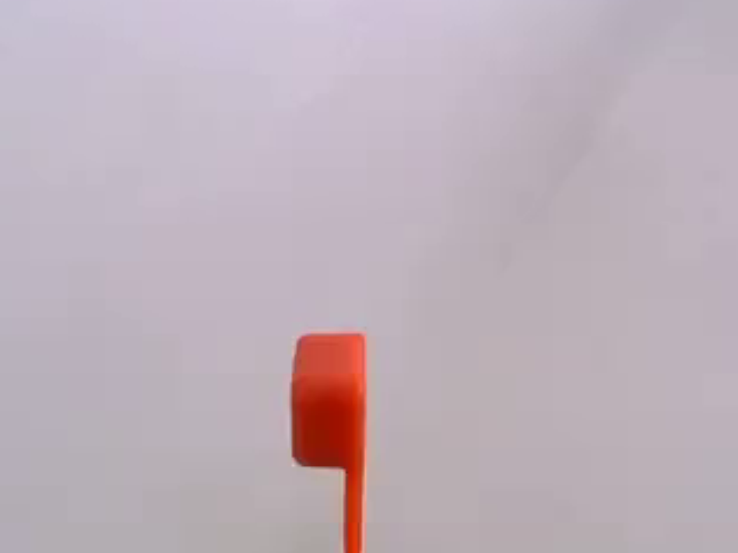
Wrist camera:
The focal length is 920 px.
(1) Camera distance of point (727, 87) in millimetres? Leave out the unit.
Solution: 883
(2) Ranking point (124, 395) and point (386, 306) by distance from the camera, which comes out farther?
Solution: point (386, 306)
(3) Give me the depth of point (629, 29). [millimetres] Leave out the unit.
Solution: 854
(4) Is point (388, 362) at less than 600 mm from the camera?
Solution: no
